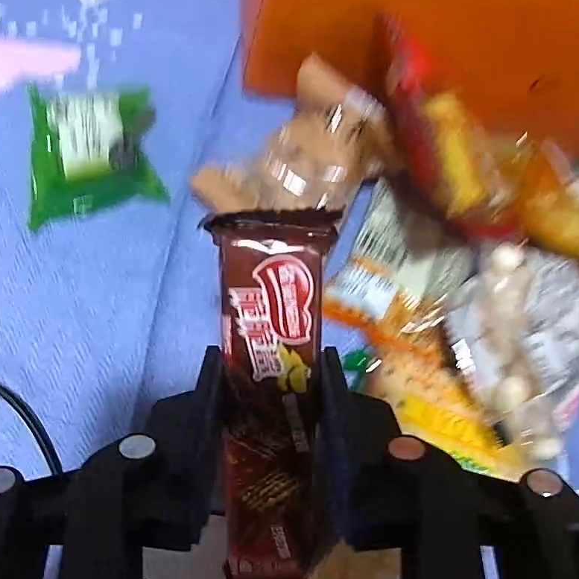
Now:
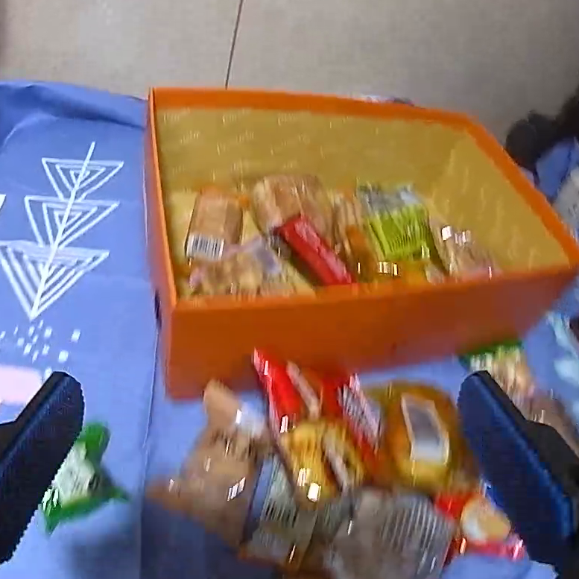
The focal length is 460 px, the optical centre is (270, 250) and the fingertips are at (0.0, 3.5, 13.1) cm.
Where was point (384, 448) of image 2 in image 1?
[524, 188]
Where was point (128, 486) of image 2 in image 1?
[168, 180]
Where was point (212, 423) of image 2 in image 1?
[306, 106]
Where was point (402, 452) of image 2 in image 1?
[547, 197]
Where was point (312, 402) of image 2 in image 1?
[449, 81]
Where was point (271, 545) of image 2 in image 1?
[366, 292]
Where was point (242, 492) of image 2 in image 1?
[337, 186]
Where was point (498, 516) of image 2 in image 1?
out of view
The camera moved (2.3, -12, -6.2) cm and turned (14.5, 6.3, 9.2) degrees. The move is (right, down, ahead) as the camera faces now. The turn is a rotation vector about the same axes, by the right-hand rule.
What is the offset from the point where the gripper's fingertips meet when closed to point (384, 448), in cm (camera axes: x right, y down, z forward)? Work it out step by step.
In image 1: (524, 188)
Lens distortion: too large to triangulate
Estimated depth ≈ 26.6 cm
Right of the camera ≈ 7.2 cm
Down from the camera ≈ 12.6 cm
From the fingertips = (right, down, depth) - fingertips = (7.2, 12.6, 26.6) - (0.0, 3.5, 13.1) = (7.2, 9.1, 13.5) cm
Would closing now pinch that exact spot? no
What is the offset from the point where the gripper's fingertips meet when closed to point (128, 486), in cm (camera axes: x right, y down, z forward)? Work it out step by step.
In image 1: (168, 180)
Lens distortion: too large to triangulate
Estimated depth ≈ 24.9 cm
Right of the camera ≈ -8.8 cm
Down from the camera ≈ 14.6 cm
From the fingertips = (right, down, depth) - fingertips = (-8.8, 14.6, 24.9) - (0.0, 3.5, 13.1) = (-8.8, 11.1, 11.8) cm
Would closing now pinch that exact spot? no
